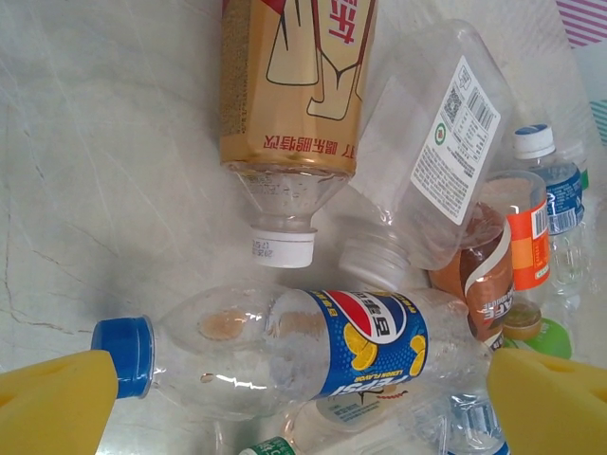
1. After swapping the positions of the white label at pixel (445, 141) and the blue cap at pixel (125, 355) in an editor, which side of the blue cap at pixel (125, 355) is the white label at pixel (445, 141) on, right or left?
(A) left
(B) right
(A)
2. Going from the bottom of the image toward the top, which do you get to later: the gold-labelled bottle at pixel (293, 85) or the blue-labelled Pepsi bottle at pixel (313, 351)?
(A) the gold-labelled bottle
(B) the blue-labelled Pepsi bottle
(A)
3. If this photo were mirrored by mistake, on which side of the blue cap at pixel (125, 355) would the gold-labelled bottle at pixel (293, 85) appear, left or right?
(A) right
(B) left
(B)
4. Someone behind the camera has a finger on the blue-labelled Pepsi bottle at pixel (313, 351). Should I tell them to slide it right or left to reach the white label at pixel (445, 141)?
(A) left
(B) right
(B)
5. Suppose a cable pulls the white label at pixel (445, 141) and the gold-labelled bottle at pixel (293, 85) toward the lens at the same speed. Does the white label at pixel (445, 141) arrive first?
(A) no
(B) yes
(A)
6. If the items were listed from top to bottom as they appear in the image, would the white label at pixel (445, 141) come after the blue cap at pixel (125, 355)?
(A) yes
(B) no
(B)
